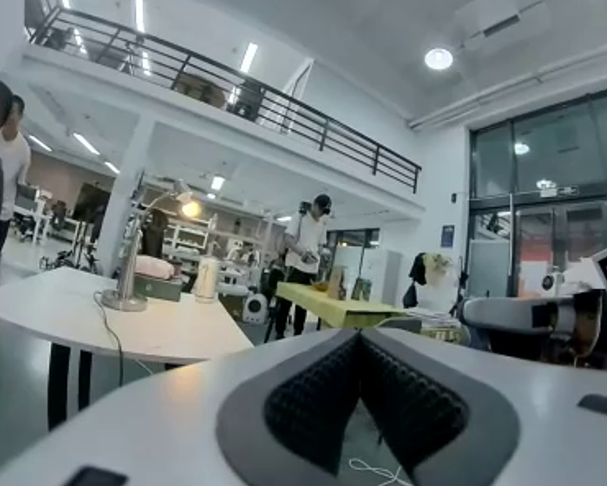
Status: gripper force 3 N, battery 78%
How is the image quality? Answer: The image is somewhat soft and grainy, with wide-angle distortion and a tilted view.
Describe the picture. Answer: A tilted wide-angle view from a gripper shows a workshop-like room with a balcony, white tables, a lit lamp, a table with a yellow-green cover and a person in a cap standing behind it.
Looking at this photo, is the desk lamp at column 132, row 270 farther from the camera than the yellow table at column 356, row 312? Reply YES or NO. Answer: NO
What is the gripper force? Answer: 3 N
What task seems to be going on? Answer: Someone standing and handling a small object
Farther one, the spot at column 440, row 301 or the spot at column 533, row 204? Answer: the spot at column 440, row 301
